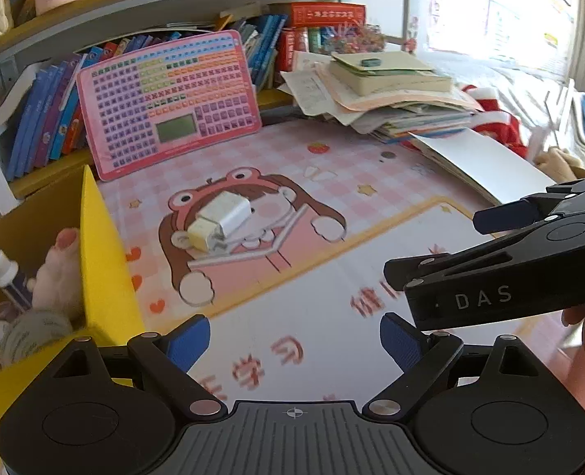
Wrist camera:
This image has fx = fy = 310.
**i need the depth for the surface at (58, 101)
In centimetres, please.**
Looks like 42 centimetres.

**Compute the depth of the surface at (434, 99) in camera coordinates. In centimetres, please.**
Close to 45 centimetres.

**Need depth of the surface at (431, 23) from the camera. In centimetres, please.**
The surface at (431, 23) sits about 93 centimetres away.

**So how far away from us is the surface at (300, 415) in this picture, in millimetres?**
Around 58 millimetres.

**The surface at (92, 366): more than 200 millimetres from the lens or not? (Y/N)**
N

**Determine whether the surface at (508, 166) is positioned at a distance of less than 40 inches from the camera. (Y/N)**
Y

